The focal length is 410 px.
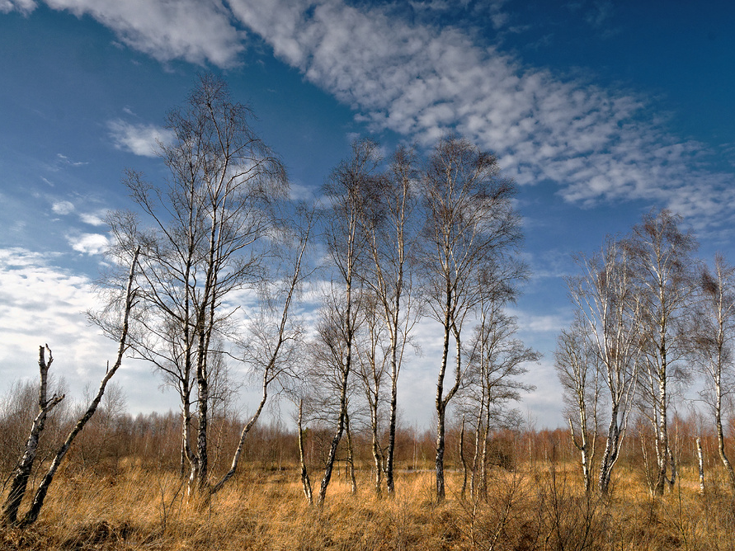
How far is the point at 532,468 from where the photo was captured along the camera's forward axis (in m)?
6.23

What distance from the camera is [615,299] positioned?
1740 cm

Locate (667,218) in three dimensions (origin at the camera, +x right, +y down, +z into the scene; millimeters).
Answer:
(12760, -2417, 18175)

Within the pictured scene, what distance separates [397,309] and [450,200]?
12.8 ft

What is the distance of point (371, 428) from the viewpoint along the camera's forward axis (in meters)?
16.5

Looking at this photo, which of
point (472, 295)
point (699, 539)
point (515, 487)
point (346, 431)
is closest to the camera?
point (515, 487)

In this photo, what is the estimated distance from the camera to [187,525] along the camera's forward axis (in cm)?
651

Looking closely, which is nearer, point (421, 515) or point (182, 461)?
point (421, 515)

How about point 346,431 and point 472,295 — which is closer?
point 472,295

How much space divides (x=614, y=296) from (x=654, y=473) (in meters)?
10.6

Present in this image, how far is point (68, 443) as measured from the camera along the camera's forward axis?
20.1ft

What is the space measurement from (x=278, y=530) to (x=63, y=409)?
84.3 feet

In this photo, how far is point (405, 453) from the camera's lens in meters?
49.7

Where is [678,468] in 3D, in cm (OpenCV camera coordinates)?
(1736, 1083, 2390)

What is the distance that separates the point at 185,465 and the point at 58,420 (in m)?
6.74

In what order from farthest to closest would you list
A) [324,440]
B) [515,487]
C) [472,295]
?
[324,440], [472,295], [515,487]

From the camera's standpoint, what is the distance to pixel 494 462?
71.4ft

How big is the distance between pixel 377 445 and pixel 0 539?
10746 mm

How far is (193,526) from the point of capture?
6526 millimetres

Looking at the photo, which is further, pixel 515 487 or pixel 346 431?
pixel 346 431

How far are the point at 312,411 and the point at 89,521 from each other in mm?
9377

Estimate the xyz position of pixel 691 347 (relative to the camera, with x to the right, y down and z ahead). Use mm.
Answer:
(13376, 2981, 17687)

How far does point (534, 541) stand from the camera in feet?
21.2
